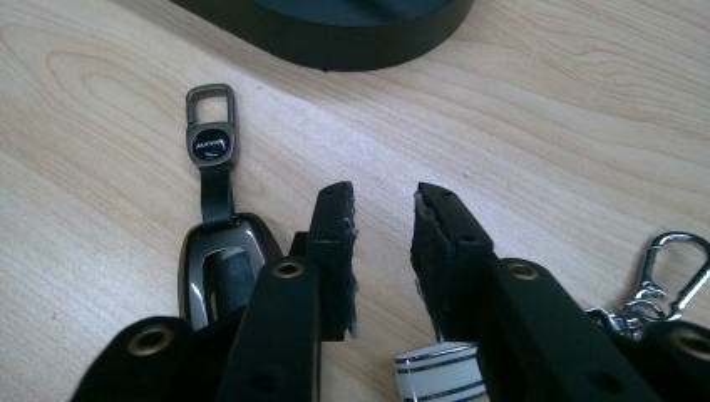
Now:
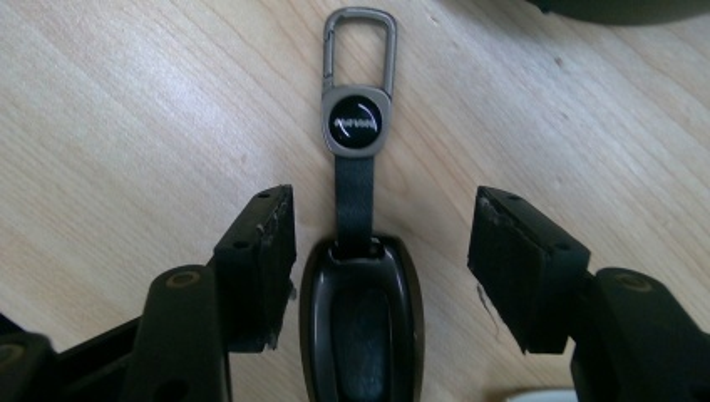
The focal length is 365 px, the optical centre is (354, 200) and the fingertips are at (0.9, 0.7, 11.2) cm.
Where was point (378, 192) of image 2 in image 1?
[239, 195]
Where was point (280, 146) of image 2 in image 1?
[163, 180]
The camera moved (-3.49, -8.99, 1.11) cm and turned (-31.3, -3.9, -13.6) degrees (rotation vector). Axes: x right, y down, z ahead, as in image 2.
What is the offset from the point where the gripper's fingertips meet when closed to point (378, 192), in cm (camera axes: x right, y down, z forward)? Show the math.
Same point in image 1: (239, 195)
Lens distortion: small
Corrected for the turn = (239, 195) rotated by (31.3, 3.9, 13.6) degrees = (278, -56)
Disparity in y = -56 − 192 = -248 px
Pixels from centre = -56 − 200 = -256 px
Depth = (focal length × move down − pixels from centre × move ahead) / disparity = (365 × (-8.99) − (-256) × 1.11) / (-248) = (-3281.35 − (-284.16)) / (-248) = -2997.19 / (-248) = 12.1 cm
Right of the camera = (x − centre x) × depth / focal length = (378 − 354) × 12.1 / 365 = 0.8 cm
Down from the camera = (y − centre y) × depth / focal length = (192 − 200) × 12.1 / 365 = -0.3 cm
Offset = (right, down, depth) − fingertips = (0.8, -0.3, 12.1) − (0.9, 0.7, 11.2) = (-0.1, -1.0, 0.9) cm
Would the fingertips close on that exact spot? maybe
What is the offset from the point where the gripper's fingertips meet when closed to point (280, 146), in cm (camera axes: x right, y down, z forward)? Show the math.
Same point in image 1: (163, 180)
Lens distortion: small
Corrected for the turn = (163, 180) rotated by (31.3, 3.9, 13.6) degrees = (190, -100)
Disparity in y = -100 − 146 = -246 px
Pixels from centre = -100 − 200 = -300 px
Depth = (focal length × move down − pixels from centre × move ahead) / disparity = (365 × (-8.99) − (-300) × 1.11) / (-246) = (-3281.35 − (-333)) / (-246) = -2948.35 / (-246) = 12.0 cm
Right of the camera = (x − centre x) × depth / focal length = (280 − 354) × 12.0 / 365 = -2.4 cm
Down from the camera = (y − centre y) × depth / focal length = (146 − 200) × 12.0 / 365 = -1.8 cm
Offset = (right, down, depth) − fingertips = (-2.4, -1.8, 12.0) − (0.9, 0.7, 11.2) = (-3.3, -2.5, 0.8) cm
Would the fingertips close on that exact spot? no
